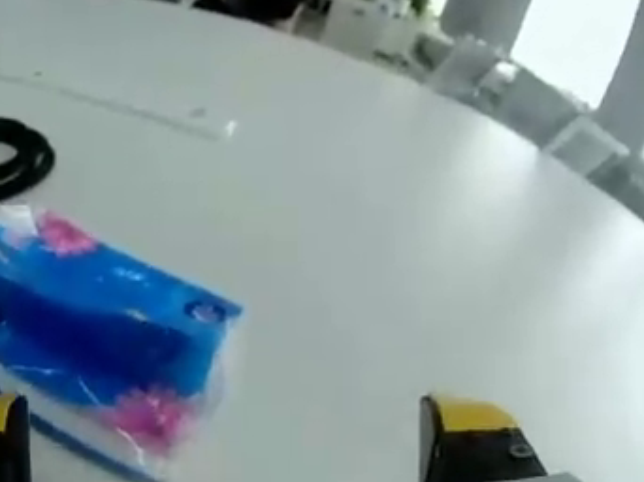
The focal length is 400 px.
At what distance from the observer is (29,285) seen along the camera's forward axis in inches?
5.23

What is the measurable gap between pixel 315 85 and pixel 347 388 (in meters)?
0.48

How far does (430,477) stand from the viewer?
8.1 cm

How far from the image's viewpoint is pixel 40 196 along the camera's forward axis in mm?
215

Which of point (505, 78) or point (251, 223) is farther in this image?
point (505, 78)

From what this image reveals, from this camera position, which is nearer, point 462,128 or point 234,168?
point 234,168

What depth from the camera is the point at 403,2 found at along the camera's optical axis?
2653 millimetres

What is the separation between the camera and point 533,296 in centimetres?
35.6

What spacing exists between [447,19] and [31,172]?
571.0cm

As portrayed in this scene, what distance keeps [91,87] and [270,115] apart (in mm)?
202

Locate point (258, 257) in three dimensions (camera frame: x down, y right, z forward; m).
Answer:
(0.010, -0.040, 0.255)

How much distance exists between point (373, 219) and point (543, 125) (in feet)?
6.98

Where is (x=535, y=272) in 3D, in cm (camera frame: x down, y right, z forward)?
(3.5, 23.9, 39.6)

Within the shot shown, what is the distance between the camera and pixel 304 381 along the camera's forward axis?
0.20 meters

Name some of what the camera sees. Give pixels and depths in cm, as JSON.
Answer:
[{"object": "pack", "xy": [81, 319], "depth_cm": 13.7}]

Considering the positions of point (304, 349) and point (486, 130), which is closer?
point (304, 349)

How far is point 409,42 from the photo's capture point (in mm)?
2803

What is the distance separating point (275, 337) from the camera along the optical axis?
213 mm
